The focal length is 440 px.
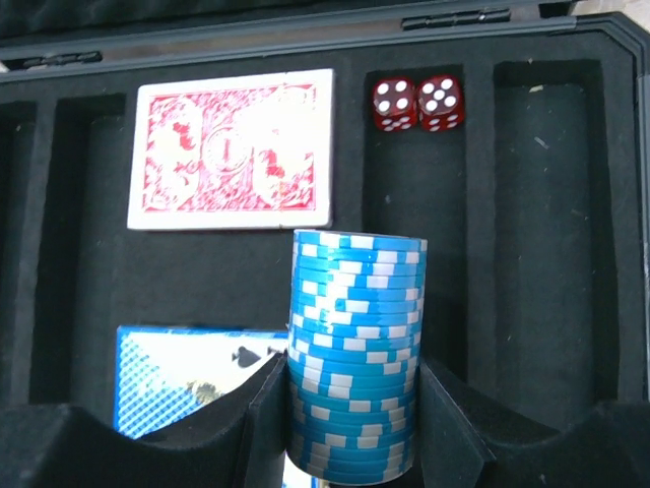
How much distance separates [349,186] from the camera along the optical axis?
179 mm

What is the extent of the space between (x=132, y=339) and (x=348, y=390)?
0.378 feet

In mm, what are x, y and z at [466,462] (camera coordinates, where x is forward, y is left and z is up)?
(68, -23, -35)

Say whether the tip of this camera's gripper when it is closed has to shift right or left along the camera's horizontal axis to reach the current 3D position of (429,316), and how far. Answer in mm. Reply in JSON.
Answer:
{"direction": "right", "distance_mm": 35}

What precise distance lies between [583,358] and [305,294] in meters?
0.125

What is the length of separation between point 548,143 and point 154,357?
0.187 meters

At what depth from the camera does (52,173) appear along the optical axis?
8.87 inches

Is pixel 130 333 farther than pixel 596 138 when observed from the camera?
Yes

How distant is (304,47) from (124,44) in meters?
0.089

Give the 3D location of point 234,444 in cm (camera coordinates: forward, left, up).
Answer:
(7.0, 1.4, -3.2)

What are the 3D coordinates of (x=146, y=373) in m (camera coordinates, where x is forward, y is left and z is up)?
(0.186, 0.073, -0.053)

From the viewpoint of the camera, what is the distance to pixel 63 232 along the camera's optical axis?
22.9 cm

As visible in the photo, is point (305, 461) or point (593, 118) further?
point (593, 118)

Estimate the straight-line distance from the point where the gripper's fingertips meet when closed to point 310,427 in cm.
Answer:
3.3

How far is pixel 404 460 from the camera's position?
4.72 inches

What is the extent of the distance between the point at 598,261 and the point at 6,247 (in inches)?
11.57

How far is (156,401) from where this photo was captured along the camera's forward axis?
18.3 centimetres

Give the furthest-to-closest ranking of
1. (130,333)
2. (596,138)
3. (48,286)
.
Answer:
1. (48,286)
2. (130,333)
3. (596,138)

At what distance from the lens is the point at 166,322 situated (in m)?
0.194

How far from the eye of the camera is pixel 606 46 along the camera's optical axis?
15.8 centimetres

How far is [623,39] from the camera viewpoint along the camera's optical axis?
0.511 feet

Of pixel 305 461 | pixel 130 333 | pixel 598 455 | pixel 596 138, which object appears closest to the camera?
pixel 598 455

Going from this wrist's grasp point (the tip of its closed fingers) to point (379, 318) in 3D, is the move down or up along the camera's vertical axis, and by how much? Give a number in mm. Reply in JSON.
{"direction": "up", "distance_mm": 19}

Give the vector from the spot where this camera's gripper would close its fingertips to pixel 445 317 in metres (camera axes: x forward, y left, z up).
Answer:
(0.036, -0.041, 0.007)

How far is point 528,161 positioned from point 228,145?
0.128m

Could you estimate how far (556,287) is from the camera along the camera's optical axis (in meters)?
0.174

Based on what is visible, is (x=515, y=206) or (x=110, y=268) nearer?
(x=515, y=206)
